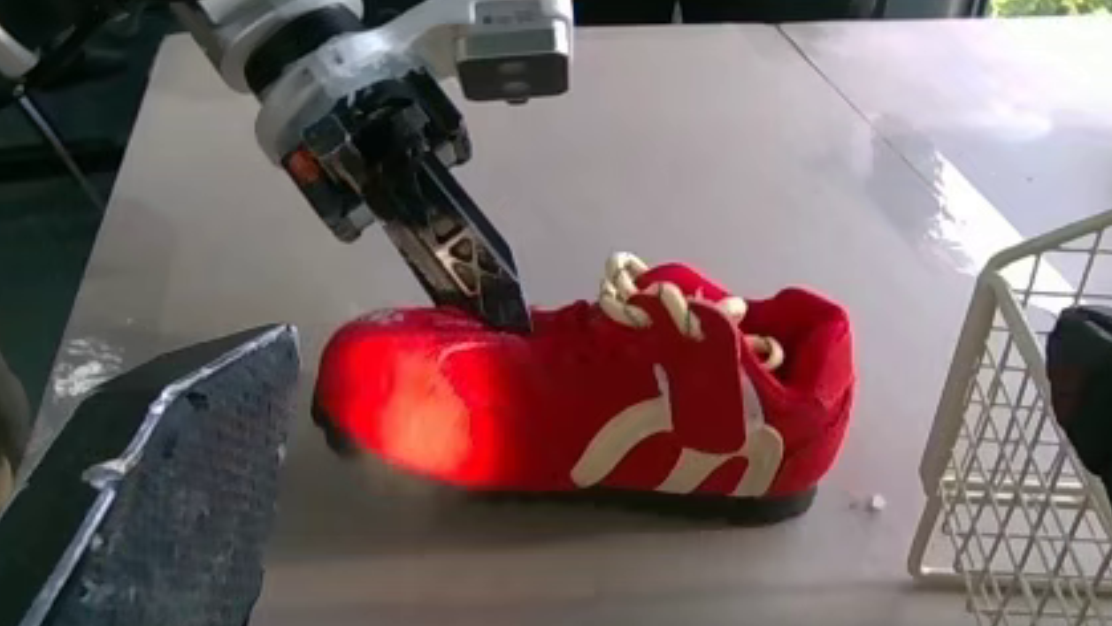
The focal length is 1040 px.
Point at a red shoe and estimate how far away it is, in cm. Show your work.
Pixel: (638, 396)
Edge pixels: (328, 345), (850, 408)
Apparent size = √((850 − 328)² + (408 − 345)²) = 526 px
Physical size ≈ 15.1 cm
Distance from the camera = focal length × physical size / apparent size = 1040 × 15.1 / 526 = 29.9 cm
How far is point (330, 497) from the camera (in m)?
0.319
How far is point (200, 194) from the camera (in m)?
0.478
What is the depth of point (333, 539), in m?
0.306
